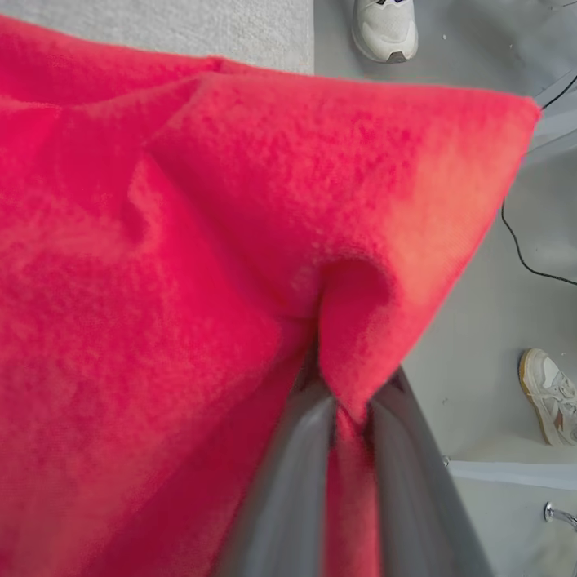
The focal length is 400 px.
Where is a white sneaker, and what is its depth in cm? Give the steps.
Position in the image: (383, 29)
Endpoints: (352, 31), (417, 31)
Size in the image = 417 − 352 = 65 px
Actual size ≈ 10.7 cm
Distance from the camera = focal length × actual size / size in the image = 400 × 10.7 / 65 = 65.8 cm
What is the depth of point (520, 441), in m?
0.96
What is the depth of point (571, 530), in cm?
99.4
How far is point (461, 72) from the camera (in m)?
0.96
